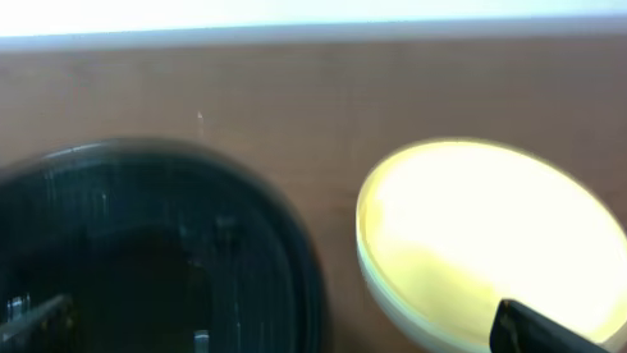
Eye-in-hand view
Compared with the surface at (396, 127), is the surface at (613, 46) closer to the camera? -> no
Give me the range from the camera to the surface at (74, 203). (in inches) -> The surface at (74, 203) sits about 14.2 inches away.
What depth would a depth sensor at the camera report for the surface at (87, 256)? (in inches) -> 12.6 inches or so.
